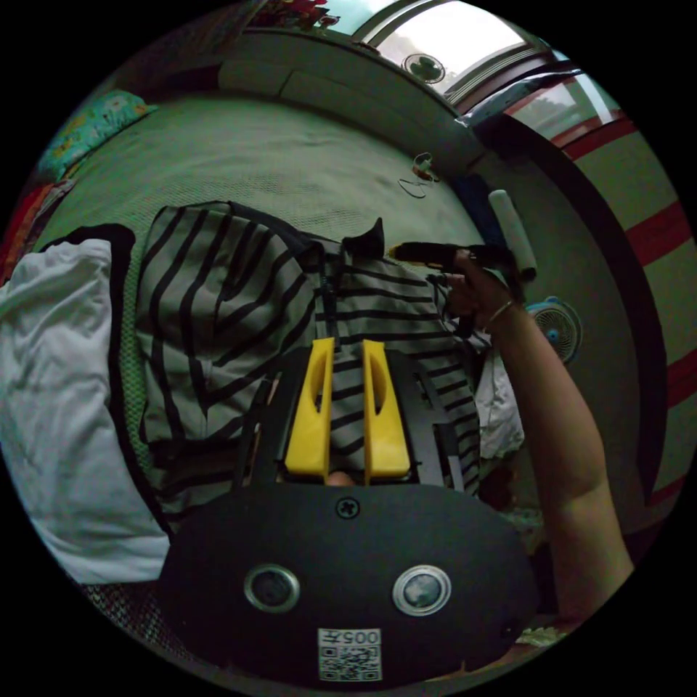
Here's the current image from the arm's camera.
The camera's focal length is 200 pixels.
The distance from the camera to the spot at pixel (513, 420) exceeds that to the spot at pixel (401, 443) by 31 cm.
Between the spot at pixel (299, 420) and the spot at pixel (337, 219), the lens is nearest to the spot at pixel (299, 420).
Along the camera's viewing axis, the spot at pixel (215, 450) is 15 cm out.
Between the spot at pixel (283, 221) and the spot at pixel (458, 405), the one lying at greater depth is the spot at pixel (458, 405).
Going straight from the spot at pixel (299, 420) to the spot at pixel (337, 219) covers 39 cm.
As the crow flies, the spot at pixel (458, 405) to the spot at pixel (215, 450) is 39 cm.
